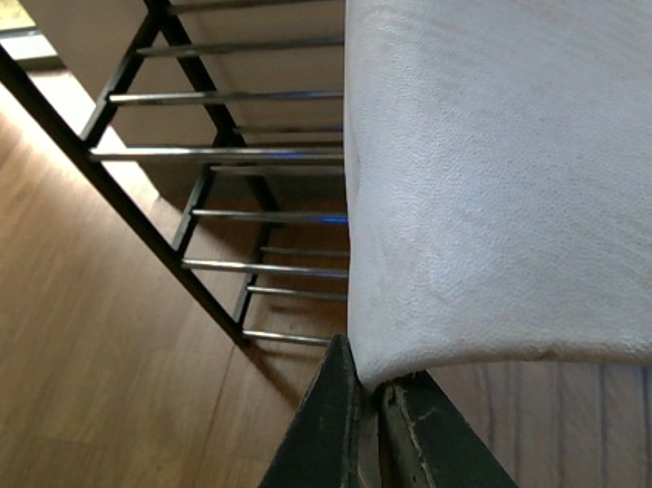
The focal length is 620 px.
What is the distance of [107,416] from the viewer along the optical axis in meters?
0.721

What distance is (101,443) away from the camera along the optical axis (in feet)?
2.323

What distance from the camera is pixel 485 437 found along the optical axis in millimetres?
126

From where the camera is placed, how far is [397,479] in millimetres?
79

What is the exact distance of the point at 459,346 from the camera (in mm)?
78

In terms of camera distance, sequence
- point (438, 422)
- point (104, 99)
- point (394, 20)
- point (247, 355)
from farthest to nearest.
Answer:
point (247, 355)
point (104, 99)
point (394, 20)
point (438, 422)

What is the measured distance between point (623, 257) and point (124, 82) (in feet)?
1.583

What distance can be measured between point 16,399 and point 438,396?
2.701 ft

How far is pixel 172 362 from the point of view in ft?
2.327

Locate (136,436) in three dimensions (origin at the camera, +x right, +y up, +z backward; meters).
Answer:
(-0.205, -0.208, -0.671)

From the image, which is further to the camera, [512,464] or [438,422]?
[512,464]

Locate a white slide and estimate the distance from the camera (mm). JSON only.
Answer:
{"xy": [550, 147], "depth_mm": 86}

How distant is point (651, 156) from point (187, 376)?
663 millimetres

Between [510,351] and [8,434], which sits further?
[8,434]

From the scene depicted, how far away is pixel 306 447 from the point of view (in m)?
0.073

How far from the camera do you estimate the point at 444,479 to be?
69mm

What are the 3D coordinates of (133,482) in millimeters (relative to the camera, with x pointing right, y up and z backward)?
(-200, -248, -644)
